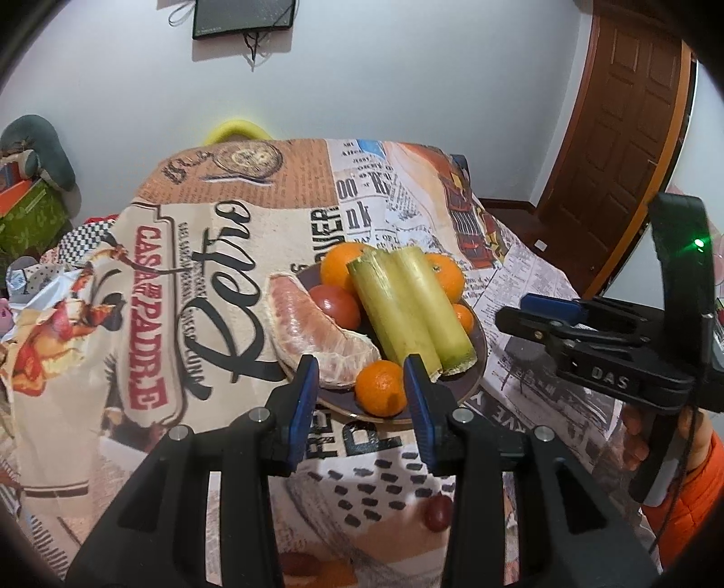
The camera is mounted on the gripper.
the surface at (461, 127) camera range: 1.3 m
estimated depth of the surface at (262, 217): 0.4 m
depth separation the surface at (300, 199) to the surface at (560, 228): 1.3 m
the surface at (262, 217) to the surface at (481, 175) straight line: 1.7 m
